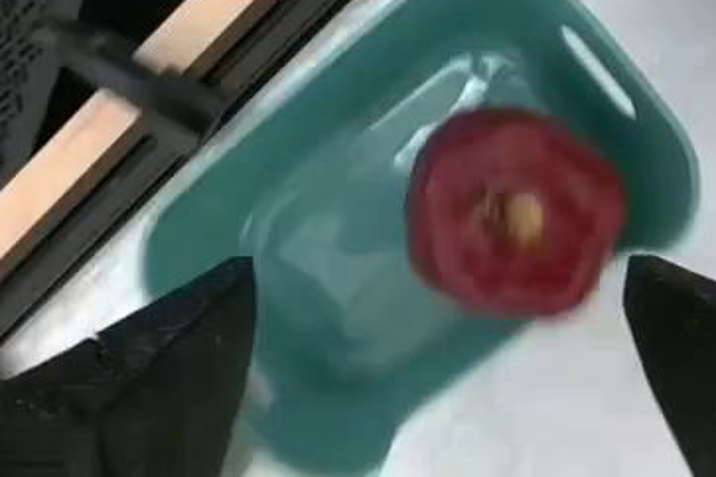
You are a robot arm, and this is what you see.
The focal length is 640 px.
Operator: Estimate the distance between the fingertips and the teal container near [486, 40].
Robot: Around 12.7 cm.
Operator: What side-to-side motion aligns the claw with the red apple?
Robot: 2.2 cm to the right.
